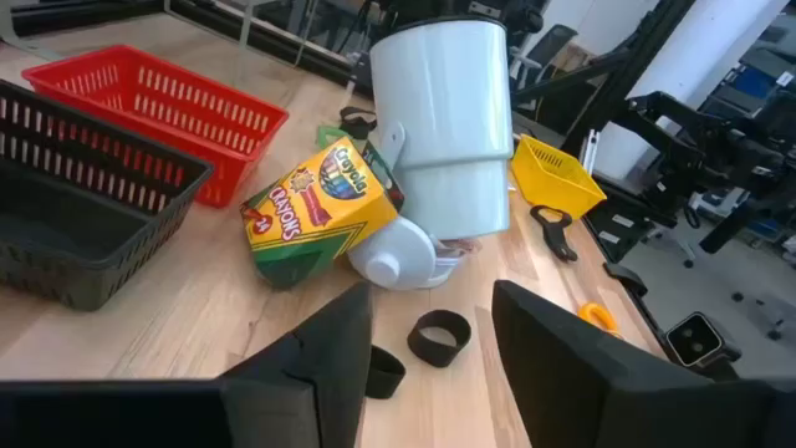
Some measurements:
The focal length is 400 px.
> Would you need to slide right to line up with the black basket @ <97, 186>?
no
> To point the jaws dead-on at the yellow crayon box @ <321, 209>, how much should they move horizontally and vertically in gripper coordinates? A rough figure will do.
left by 6 cm / down by 3 cm
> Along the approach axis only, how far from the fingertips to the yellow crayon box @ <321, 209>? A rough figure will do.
17 cm
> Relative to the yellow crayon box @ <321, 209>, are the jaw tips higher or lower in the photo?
lower
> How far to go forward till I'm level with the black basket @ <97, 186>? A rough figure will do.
18 cm
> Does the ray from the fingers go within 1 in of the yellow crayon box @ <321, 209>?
no
